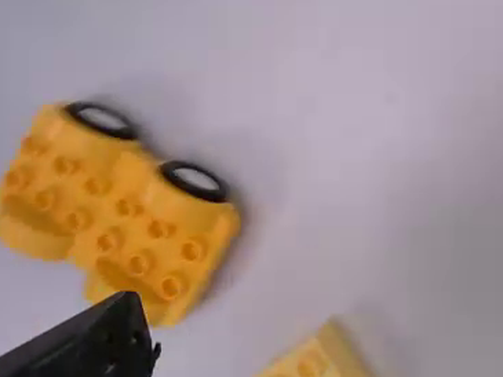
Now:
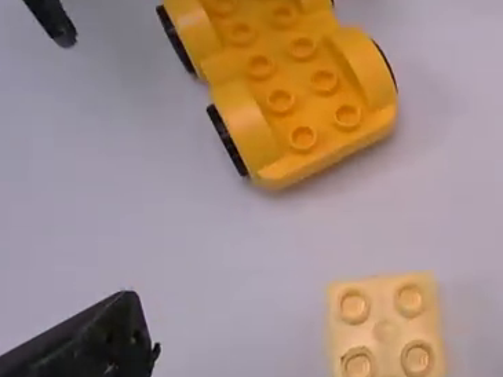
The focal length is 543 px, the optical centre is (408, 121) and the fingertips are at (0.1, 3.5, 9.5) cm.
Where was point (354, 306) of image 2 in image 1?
out of view
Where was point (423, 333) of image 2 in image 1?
out of view
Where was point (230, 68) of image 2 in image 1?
[88, 257]
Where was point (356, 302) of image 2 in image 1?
out of view
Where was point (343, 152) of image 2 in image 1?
[209, 271]
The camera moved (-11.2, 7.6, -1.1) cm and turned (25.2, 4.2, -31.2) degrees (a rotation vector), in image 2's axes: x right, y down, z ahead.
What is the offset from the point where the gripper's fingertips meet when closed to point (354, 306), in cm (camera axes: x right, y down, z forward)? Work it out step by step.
Same point in image 1: out of view, so can't triangulate
Depth ≈ 15.3 cm
Right of the camera = (x − centre x) × depth / focal length = (354 − 408) × 15.3 / 543 = -1.5 cm
Down from the camera = (y − centre y) × depth / focal length = (306 − 121) × 15.3 / 543 = 5.2 cm
From the fingertips = (right, down, depth) − fingertips = (-1.5, 5.2, 15.3) − (0.1, 3.5, 9.5) = (-1.6, 1.7, 5.8) cm
Between the fingers? no
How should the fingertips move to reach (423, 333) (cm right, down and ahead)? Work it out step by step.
Same point in image 1: out of view, so can't triangulate
Depth ≈ 15.0 cm
Right of the camera = (x − centre x) × depth / focal length = (423 − 408) × 15.0 / 543 = 0.4 cm
Down from the camera = (y − centre y) × depth / focal length = (333 − 121) × 15.0 / 543 = 5.9 cm
From the fingertips = (right, down, depth) − fingertips = (0.4, 5.9, 15.0) − (0.1, 3.5, 9.5) = (0.3, 2.4, 5.5) cm
Between the fingers? no
